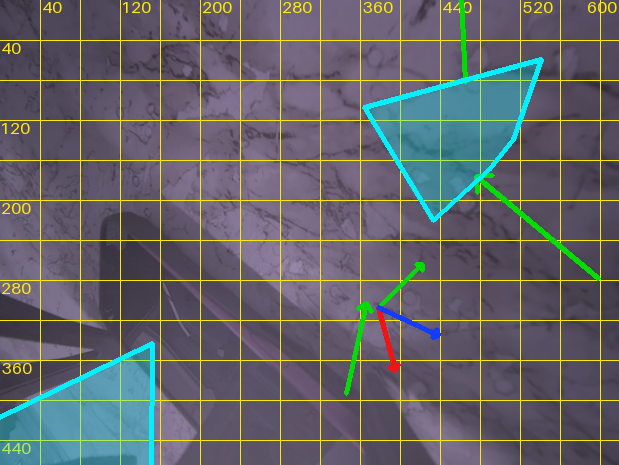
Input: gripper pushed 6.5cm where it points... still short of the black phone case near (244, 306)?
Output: No
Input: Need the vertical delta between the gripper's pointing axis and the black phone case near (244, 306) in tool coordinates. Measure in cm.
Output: 0.5cm up
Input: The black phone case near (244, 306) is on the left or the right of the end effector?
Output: Left
